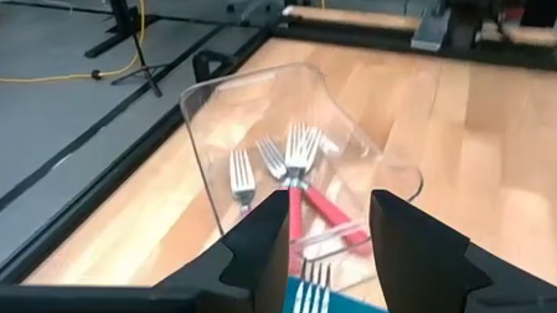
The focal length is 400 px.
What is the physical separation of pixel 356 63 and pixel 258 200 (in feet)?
1.172

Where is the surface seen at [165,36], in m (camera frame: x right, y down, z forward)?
(-0.850, -0.903, 3.004)

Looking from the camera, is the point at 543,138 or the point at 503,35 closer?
the point at 543,138

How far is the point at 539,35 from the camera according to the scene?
71.3 centimetres

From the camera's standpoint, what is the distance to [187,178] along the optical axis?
0.503m

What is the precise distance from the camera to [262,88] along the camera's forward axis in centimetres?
49.8

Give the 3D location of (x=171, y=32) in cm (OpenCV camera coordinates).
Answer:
(-81.8, -94.9, 305.8)

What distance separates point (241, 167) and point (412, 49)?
1.329 feet

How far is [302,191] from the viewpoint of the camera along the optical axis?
1.497 ft

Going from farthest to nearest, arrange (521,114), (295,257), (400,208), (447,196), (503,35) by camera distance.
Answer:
(503,35) > (521,114) > (447,196) > (295,257) > (400,208)

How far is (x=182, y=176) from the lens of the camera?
1.658ft

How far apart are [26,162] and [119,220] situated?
1826mm

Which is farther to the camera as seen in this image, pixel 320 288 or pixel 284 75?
pixel 284 75

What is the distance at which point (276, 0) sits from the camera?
123.43 inches

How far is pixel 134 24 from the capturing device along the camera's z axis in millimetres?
2963

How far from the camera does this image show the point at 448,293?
2.52 inches

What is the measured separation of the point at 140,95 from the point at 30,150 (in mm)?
636

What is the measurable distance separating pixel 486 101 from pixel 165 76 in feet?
7.317

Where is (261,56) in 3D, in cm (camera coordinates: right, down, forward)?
(-3.2, -18.7, 74.5)

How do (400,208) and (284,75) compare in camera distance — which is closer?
(400,208)

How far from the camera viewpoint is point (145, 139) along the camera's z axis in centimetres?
54.2

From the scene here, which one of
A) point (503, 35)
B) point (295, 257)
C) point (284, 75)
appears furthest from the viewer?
point (503, 35)

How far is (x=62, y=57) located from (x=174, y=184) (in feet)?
9.318
